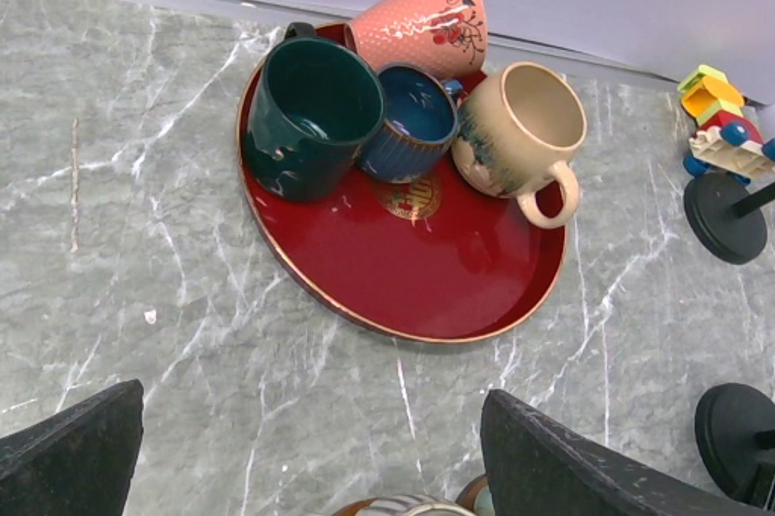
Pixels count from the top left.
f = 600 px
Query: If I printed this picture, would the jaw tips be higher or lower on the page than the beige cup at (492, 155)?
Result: lower
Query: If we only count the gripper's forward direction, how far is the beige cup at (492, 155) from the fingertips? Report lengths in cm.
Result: roughly 32.8 cm
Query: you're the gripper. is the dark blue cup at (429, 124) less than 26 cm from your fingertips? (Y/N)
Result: N
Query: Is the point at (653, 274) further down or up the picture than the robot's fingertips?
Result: up
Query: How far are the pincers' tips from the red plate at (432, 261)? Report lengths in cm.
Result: roughly 35.9 cm
